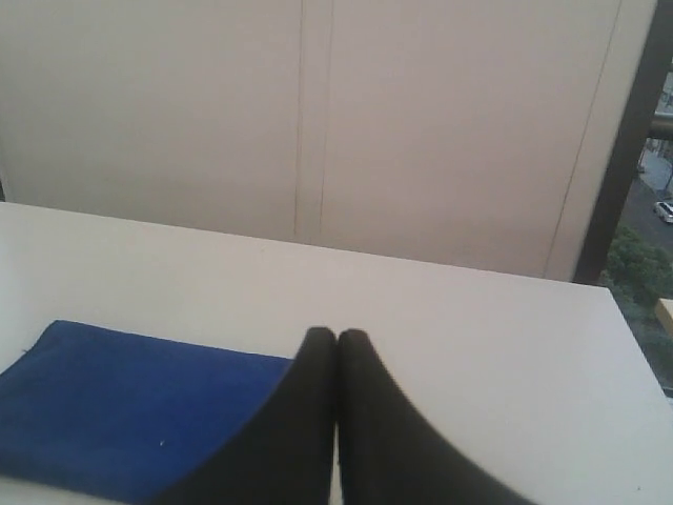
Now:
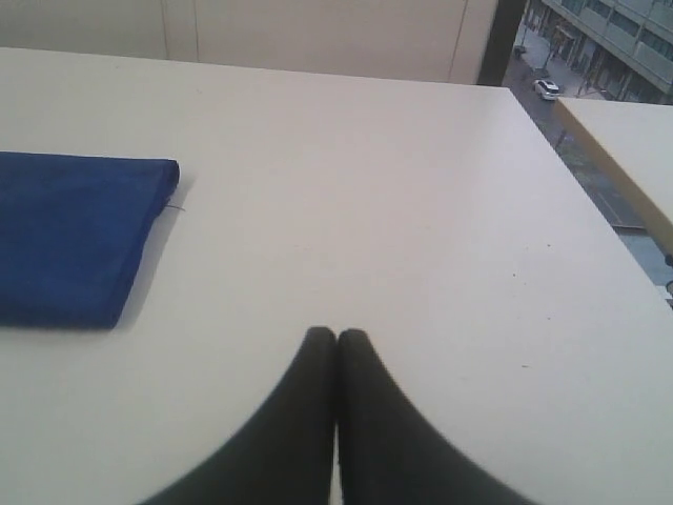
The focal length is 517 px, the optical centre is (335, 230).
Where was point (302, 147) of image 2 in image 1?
[409, 348]
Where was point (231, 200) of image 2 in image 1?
hidden
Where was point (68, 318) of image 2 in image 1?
out of view
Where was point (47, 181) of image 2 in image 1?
[209, 377]
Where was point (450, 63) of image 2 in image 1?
[553, 234]
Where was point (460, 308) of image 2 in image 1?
out of view
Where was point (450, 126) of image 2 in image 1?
[548, 332]
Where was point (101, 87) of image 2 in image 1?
[249, 274]
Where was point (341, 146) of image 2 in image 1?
[444, 349]
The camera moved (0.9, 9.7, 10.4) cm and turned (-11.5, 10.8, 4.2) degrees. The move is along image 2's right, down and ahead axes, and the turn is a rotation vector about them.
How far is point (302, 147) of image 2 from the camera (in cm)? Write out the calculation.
Match in image 1: (409, 348)
Lens distortion: small
Corrected for the turn = (409, 348) rotated by (11.5, -10.8, -4.2) degrees = (315, 239)
Parallax in y = 239 - 147 = 92 px
Pixels from centre = 239 - 230 = 9 px
Depth = (focal length · move down - pixels from centre · move ahead) / parallax = (517 · 9.7 - 9 · 10.4) / 92 = (5014.9 - 93.6) / 92 = 4921.3 / 92 = 53.5 cm
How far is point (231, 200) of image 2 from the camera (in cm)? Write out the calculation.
Match in image 1: hidden, so can't triangulate
Estimated depth ≈ 44.5 cm
